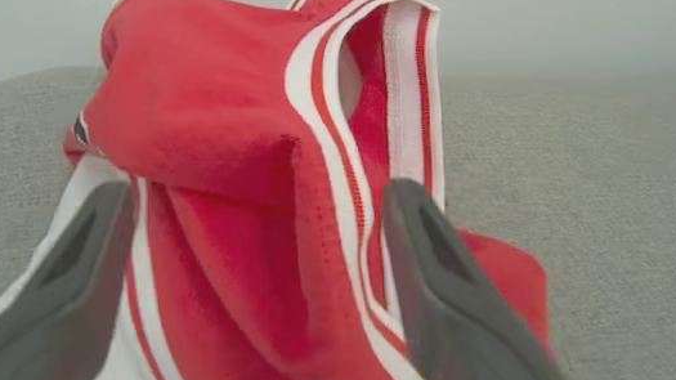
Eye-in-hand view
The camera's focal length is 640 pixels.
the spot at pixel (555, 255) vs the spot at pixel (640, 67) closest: The spot at pixel (555, 255)
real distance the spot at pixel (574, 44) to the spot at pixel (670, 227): 31 cm
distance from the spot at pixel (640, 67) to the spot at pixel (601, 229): 38 cm
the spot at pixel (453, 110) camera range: 33 cm
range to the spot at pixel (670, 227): 30 cm
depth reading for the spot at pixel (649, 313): 26 cm
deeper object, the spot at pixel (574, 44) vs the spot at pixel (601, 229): The spot at pixel (574, 44)
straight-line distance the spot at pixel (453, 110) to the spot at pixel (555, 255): 10 cm
